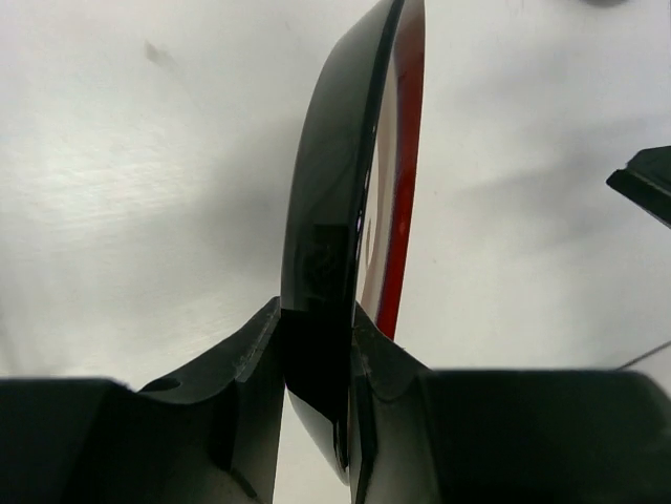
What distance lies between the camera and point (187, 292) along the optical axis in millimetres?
336

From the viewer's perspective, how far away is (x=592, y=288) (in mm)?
512

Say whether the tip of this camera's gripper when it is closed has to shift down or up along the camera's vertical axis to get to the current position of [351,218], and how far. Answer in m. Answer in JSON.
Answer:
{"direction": "up", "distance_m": 0.027}

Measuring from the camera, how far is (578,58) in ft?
1.52

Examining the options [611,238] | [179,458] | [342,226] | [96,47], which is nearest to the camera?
[179,458]

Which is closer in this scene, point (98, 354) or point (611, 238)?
point (98, 354)

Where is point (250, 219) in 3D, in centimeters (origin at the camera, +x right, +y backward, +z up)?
(-6.9, -34.8, 3.2)

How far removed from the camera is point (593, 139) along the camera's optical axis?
1.594 ft

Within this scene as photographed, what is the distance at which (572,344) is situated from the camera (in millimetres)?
509

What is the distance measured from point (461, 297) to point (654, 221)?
324 millimetres

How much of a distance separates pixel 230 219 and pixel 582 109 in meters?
0.42

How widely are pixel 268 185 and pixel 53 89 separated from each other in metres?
0.17

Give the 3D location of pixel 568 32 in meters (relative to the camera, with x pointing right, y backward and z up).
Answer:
(0.267, -0.455, 0.254)

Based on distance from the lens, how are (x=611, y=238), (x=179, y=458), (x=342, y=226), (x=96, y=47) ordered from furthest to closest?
(x=611, y=238), (x=96, y=47), (x=342, y=226), (x=179, y=458)

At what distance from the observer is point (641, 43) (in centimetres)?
49.9

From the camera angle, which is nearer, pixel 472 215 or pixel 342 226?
pixel 342 226

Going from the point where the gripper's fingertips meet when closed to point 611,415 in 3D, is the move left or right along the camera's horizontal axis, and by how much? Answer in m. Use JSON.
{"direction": "right", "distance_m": 0.027}

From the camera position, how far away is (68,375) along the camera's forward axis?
31.0 centimetres

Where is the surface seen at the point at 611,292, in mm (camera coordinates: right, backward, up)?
(364, -526, -44)

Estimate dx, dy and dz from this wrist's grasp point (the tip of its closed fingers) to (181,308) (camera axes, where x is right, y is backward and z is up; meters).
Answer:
(-0.117, -0.186, -0.024)

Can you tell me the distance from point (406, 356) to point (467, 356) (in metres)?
0.39

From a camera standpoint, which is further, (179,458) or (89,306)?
(89,306)

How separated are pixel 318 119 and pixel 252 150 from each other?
234mm

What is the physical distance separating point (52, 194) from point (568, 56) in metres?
0.53

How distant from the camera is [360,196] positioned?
10.7cm

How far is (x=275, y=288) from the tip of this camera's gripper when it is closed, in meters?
0.22

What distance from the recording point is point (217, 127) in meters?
0.33
